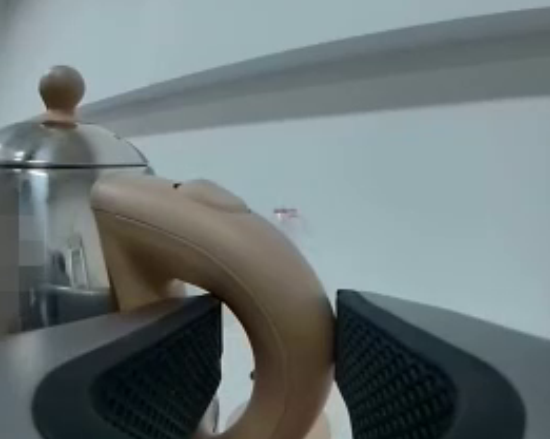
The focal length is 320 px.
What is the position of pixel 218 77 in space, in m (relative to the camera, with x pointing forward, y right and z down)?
(0.957, -0.191, -0.457)

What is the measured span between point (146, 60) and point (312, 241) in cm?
88.3

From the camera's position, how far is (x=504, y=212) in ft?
2.198

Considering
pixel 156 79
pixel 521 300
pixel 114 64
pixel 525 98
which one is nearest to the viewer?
pixel 525 98

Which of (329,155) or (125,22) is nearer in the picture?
(329,155)

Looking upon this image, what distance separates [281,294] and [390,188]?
783mm

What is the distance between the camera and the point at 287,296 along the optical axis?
0.312 ft

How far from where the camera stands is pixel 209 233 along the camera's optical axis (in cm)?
9.3

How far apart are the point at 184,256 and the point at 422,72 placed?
2.744 feet

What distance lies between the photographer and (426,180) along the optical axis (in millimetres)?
758

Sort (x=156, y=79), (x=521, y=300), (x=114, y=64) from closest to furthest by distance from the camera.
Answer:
1. (x=521, y=300)
2. (x=156, y=79)
3. (x=114, y=64)

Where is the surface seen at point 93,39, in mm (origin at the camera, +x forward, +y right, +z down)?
(1262, -902, -830)

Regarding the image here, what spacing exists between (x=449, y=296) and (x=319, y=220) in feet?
1.339

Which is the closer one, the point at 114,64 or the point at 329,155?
the point at 329,155

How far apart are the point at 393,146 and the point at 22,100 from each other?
2.524 m

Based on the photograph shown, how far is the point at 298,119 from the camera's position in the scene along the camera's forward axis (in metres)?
0.924

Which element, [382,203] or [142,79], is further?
[142,79]

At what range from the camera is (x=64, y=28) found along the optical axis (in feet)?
4.824

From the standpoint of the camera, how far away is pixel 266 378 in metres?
0.104

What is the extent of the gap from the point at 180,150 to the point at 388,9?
2.996ft

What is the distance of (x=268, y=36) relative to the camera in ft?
2.474

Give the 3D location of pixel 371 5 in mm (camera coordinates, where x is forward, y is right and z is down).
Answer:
(601, 226, -482)

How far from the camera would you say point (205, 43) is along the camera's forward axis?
87.6 centimetres
